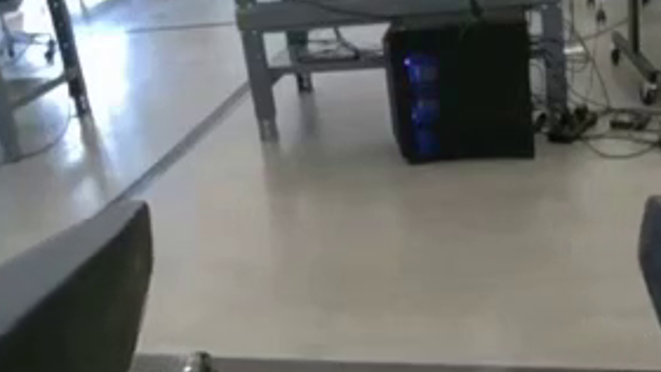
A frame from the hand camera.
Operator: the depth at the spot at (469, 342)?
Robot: 1.56 meters.
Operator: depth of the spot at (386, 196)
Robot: 2.18 meters.
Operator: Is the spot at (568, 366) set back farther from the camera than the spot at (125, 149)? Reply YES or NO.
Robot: NO.
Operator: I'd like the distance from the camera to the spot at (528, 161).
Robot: 2.23 meters.
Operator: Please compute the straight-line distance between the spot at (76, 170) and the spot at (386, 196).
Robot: 1.10 meters.
